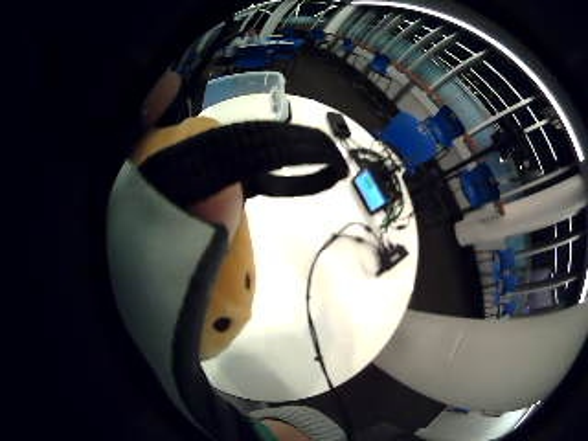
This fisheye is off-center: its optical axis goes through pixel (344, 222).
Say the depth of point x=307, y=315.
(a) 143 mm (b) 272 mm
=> b
